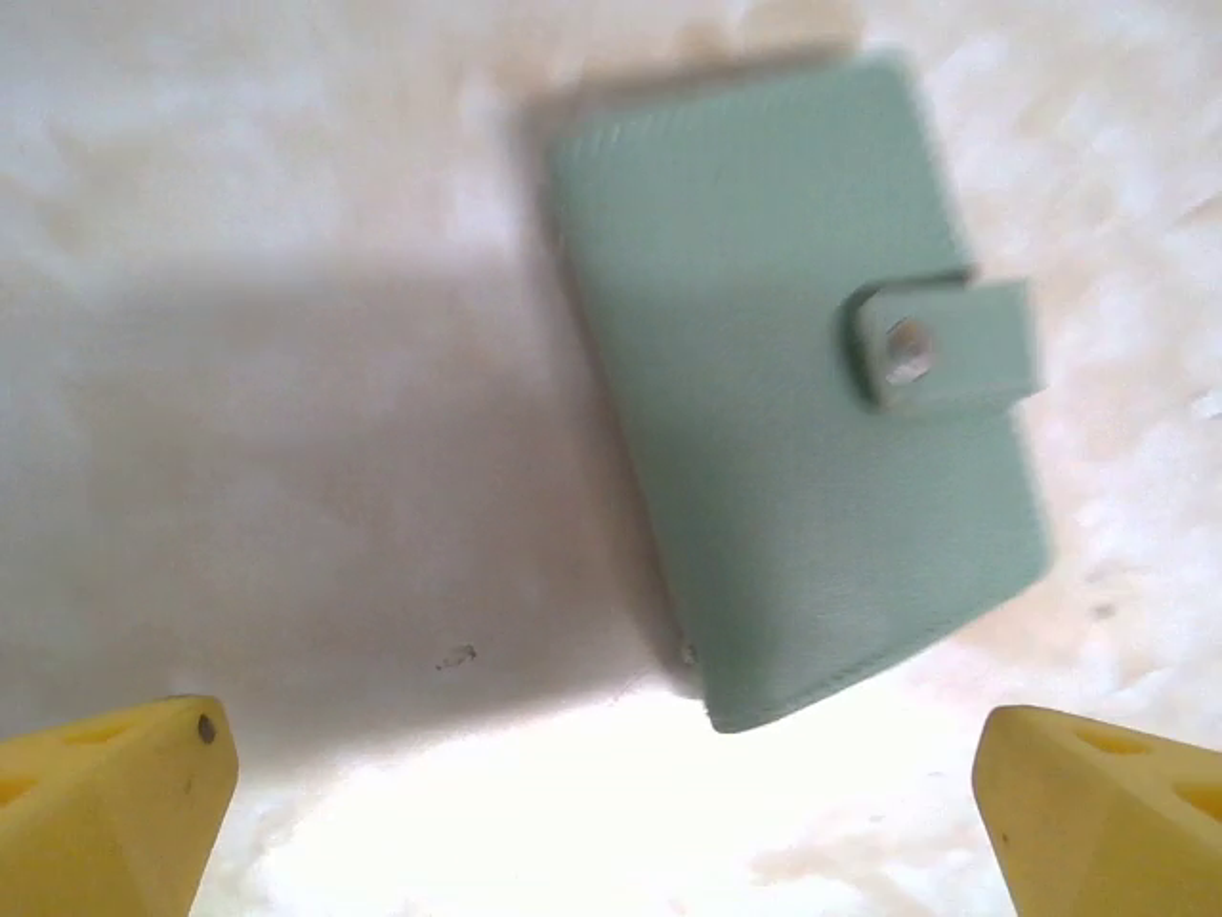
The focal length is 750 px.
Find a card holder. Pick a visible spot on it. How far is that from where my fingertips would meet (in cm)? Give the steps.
Where the fingertips would meet: pixel (604, 739), depth ≈ 9.4 cm
Card holder: pixel (799, 402), depth ≈ 12.7 cm
Forward = object depth - fingertip depth = 12.7 - 9.4 = 3.3 cm
Right of the fingertips ≈ 3.3 cm
Down from the fingertips ≈ -4.5 cm
Distance = √(forward² + right² + down²) = √(3.3² + 3.3² + (-4.5)²) = 6.5 cm
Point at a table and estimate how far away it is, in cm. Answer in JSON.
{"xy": [287, 383], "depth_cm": 12.4}
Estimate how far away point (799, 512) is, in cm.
12.7
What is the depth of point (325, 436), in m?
0.13
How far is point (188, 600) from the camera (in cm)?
12.1
